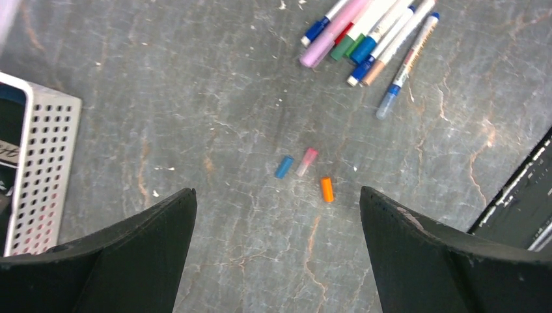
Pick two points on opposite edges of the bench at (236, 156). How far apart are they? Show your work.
Real size ≈ 61.5 cm
Edges: (74, 156), (524, 156)
Apparent size = 524 − 74 = 450 px
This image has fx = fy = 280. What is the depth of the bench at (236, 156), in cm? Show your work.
Distance from the camera = focal length × real size / apparent size = 280 × 61.5 / 450 = 38.3 cm
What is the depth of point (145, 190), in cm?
41.7
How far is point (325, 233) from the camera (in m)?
0.38
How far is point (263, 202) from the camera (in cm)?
39.0
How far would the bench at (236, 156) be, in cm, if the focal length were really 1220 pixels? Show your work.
Distance from the camera = focal length × real size / apparent size = 1220 × 61.5 / 450 = 166.7 cm
